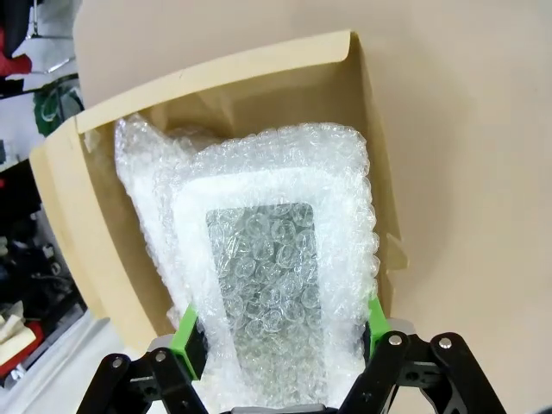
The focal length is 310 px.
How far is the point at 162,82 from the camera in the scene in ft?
0.483

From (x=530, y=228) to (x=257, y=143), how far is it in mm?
241

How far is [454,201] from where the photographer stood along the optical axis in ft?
0.715

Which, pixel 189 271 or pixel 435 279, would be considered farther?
pixel 435 279

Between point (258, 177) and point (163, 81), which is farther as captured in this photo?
point (163, 81)

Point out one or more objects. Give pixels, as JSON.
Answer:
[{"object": "cardboard box", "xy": [259, 77]}]

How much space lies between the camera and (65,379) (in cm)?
101.9

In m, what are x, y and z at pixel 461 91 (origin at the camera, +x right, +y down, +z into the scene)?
(0.130, -0.085, 0.185)

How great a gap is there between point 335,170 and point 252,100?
152 millimetres

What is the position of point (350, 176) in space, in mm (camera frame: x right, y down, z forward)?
(23, -11, 98)

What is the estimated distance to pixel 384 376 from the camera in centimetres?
8.0

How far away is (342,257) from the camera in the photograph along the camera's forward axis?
0.105 meters

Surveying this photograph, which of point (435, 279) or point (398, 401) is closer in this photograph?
point (435, 279)

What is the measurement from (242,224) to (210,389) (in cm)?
8.4

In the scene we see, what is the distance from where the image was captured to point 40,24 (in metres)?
1.206

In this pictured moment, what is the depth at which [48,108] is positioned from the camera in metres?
1.136

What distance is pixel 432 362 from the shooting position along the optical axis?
8.7 cm

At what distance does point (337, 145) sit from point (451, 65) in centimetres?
14.8
